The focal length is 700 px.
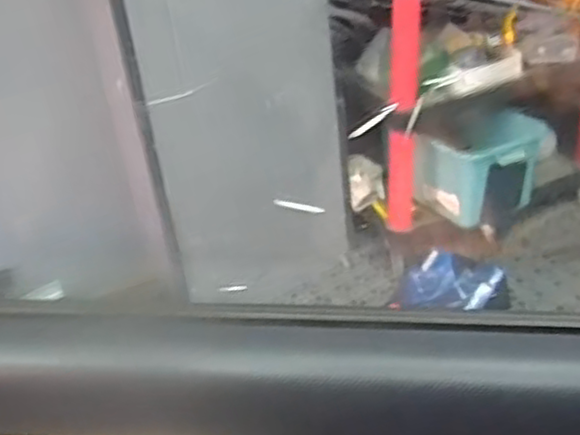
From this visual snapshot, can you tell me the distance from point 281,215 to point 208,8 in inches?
23.69

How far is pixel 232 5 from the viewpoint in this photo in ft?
5.24

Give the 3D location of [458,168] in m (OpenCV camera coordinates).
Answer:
(0.426, -0.127, 1.808)

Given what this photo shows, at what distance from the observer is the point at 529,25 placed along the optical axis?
5.982 feet

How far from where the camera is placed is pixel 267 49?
5.554ft

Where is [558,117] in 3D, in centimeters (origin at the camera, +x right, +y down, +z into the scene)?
(77.6, -29.4, 207.1)

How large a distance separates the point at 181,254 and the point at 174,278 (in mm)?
72

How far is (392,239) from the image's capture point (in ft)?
6.29

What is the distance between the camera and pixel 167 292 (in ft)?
6.25

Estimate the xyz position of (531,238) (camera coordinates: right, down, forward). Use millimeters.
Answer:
(775, 64, 2315)

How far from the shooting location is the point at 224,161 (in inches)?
70.73

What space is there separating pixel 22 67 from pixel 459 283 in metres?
1.18

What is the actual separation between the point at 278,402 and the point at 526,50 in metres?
1.64

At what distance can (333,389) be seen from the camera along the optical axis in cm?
44.0

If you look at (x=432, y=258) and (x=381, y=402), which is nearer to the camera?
(x=381, y=402)

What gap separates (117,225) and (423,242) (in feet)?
2.69

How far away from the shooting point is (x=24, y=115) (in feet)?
5.62

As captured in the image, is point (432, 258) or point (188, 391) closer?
point (188, 391)

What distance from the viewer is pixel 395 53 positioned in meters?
1.66

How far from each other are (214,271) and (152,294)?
19.5 centimetres
